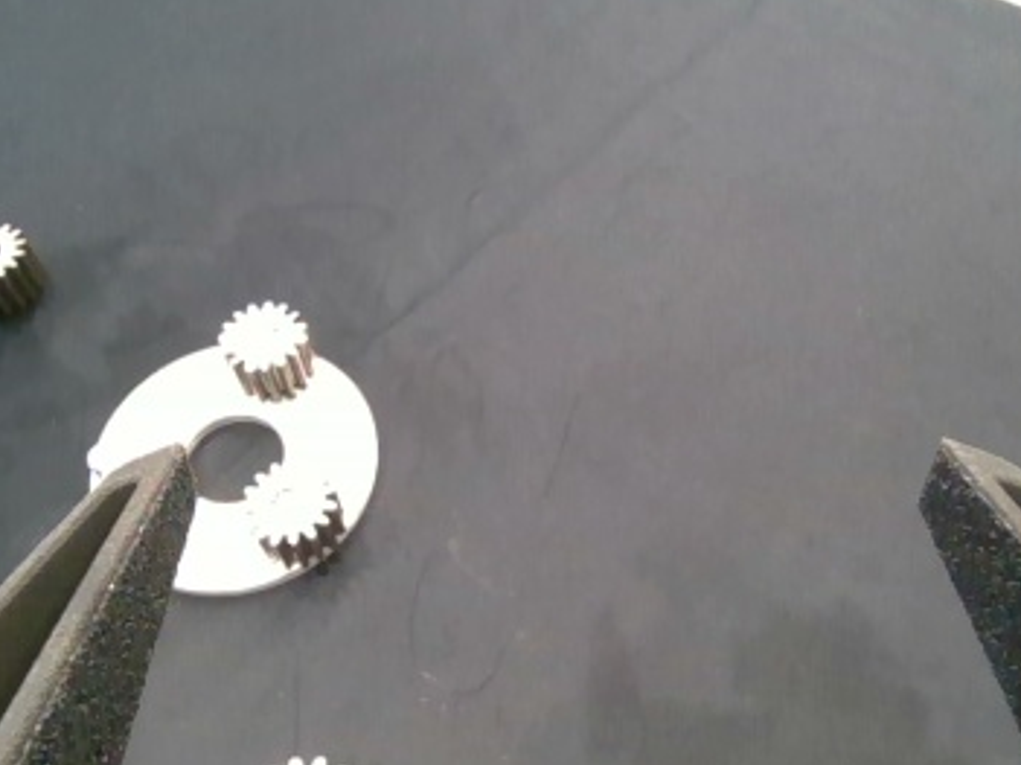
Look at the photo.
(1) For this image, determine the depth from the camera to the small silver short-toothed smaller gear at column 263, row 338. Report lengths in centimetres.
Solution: About 45.5 centimetres from the camera.
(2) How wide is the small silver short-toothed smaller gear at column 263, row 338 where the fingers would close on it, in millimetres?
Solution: Something like 39 millimetres.
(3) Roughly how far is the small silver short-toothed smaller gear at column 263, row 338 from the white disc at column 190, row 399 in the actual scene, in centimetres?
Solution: Close to 5.4 centimetres.
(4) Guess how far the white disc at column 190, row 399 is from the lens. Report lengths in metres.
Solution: I'd estimate 0.476 metres.
